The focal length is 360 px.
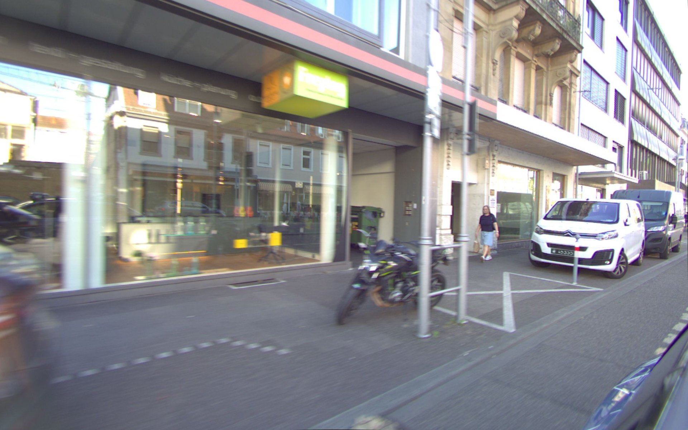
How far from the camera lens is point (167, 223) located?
805 cm

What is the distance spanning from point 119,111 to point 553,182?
18007mm

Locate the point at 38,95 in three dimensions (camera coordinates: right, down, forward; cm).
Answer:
(-506, -187, 599)

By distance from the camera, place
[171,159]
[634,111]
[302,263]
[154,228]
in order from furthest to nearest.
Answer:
1. [634,111]
2. [171,159]
3. [154,228]
4. [302,263]

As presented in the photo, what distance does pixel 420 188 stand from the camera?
370 inches

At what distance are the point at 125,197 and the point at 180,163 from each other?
1696 mm

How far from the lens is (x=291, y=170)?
14478 mm

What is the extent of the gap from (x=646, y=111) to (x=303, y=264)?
109 ft

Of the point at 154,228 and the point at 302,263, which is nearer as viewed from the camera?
the point at 302,263

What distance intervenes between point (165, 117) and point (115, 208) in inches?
156

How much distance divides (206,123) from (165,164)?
301 cm

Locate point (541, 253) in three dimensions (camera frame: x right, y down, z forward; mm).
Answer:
(5092, 1038, 8942)

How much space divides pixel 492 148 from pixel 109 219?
11.8 meters

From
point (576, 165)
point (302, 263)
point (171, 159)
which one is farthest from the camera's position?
point (576, 165)

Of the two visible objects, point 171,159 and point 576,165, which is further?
point 576,165

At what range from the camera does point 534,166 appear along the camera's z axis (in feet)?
47.8

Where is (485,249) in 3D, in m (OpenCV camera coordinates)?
(4.14, 1.05, 10.07)

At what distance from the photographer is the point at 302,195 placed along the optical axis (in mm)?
14204

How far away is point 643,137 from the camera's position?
2609cm

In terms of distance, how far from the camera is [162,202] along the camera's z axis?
399 inches

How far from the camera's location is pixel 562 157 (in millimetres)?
15816

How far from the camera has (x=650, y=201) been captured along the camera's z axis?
13154 millimetres

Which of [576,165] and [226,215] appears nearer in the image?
[226,215]
